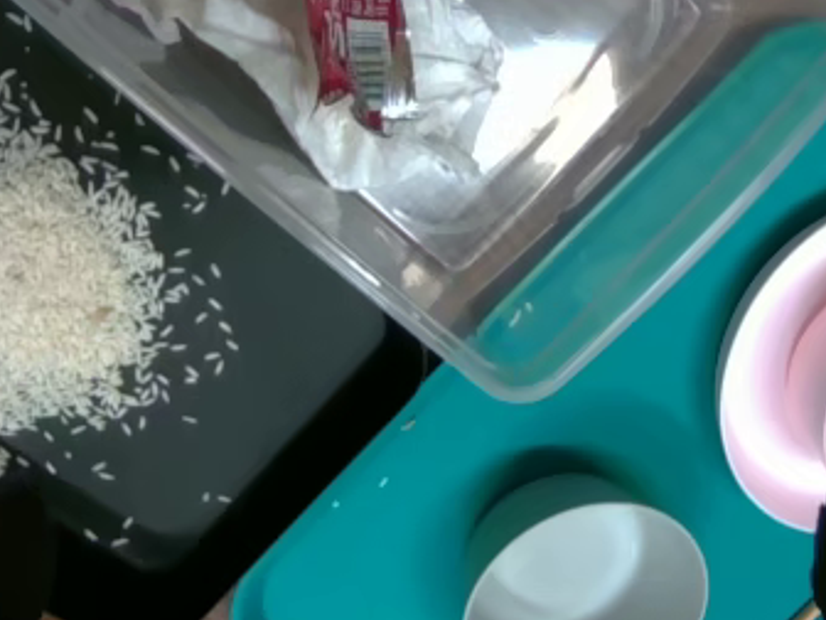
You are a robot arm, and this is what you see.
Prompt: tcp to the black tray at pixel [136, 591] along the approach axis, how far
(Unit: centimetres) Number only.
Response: 18.0

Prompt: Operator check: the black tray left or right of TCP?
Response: left

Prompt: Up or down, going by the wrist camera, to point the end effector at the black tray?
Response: down

